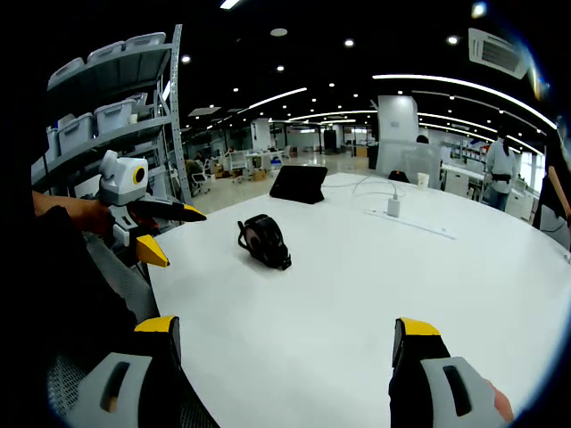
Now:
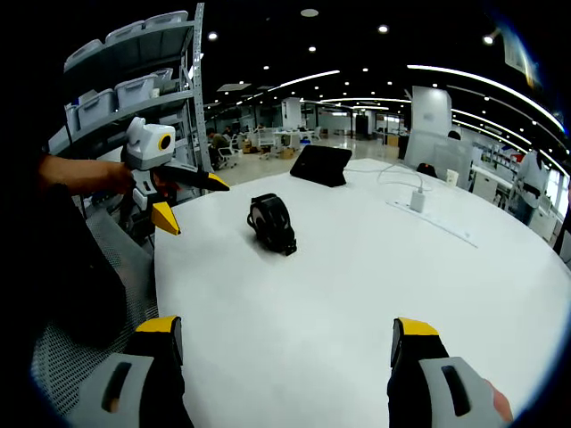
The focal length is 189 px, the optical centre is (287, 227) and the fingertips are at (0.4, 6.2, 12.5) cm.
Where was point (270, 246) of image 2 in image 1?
[267, 263]
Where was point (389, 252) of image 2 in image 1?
[375, 256]
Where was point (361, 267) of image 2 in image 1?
[353, 271]
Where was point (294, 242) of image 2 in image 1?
[288, 257]
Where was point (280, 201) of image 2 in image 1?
[272, 220]
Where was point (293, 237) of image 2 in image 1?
[287, 253]
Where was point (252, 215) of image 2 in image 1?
[246, 236]
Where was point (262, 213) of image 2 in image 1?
[257, 233]
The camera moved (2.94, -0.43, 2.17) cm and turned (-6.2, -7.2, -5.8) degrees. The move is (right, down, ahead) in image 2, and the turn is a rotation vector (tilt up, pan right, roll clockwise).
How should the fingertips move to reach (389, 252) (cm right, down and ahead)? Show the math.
Match in image 1: (375, 256)
Lens distortion: too large to triangulate
Depth by eye ~ 30.1 cm
Right of the camera ~ 18.2 cm
Down from the camera ~ 4.6 cm
From the fingertips = (right, down, depth) - fingertips = (18.2, 4.6, 30.1) - (0.4, 6.2, 12.5) = (17.8, -1.6, 17.6) cm
Between the fingers? no
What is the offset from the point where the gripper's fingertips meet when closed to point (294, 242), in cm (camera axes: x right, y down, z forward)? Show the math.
Match in image 1: (288, 257)
Lens distortion: small
Without the rotation = (288, 257) rotated by (6.2, 7.2, 5.8) degrees = (310, 238)
Parallax in x = 310 - 294 = 16 px
Pixels from centre = 310 - 287 = 23 px
Depth = (focal length * move right - pixels from centre * move ahead) / parallax = (189 * 2.94 - 23 * 2.17) / 16 = (555.66 - 49.91) / 16 = 505.75 / 16 = 31.6 cm
Right of the camera = (x - centre x) * depth / focal length = (294 - 287) * 31.6 / 189 = 1.2 cm
Down from the camera = (y - centre y) * depth / focal length = (242 - 227) * 31.6 / 189 = 2.5 cm
From the fingertips = (right, down, depth) - fingertips = (1.2, 2.5, 31.6) - (0.4, 6.2, 12.5) = (0.8, -3.7, 19.1) cm
Between the fingers? no
